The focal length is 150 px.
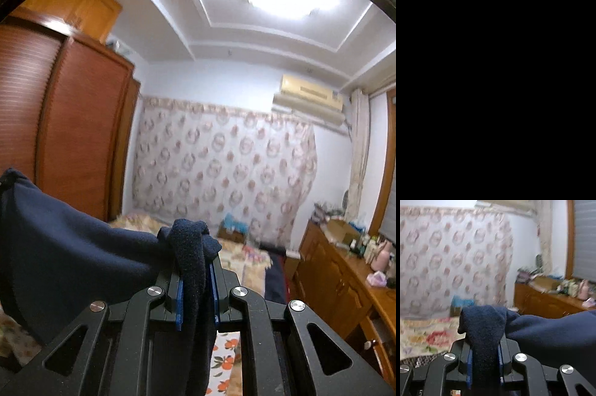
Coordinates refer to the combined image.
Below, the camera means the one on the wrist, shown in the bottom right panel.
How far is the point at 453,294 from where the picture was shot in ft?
6.690

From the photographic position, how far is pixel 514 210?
2084mm

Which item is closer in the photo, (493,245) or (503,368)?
(503,368)

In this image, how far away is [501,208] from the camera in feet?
6.522

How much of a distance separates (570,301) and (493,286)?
1.121 meters

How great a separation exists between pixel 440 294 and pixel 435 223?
0.949 m

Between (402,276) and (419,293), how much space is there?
328 millimetres

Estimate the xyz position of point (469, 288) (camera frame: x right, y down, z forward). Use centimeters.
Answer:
(-40.3, -13.5, 211.3)

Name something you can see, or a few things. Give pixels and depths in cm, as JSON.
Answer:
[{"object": "bed", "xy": [420, 335], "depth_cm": 105.4}]

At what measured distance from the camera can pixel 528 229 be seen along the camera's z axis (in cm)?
228.1

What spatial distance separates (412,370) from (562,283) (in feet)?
7.080

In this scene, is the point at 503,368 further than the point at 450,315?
No

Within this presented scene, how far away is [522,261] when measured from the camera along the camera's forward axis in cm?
238.0

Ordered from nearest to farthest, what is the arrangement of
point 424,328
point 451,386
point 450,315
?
point 451,386
point 424,328
point 450,315

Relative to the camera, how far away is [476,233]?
1953 mm

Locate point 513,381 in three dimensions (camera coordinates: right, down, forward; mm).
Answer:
(8, 42, 69)

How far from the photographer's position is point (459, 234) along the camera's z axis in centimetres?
186.2

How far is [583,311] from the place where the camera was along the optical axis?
1393mm
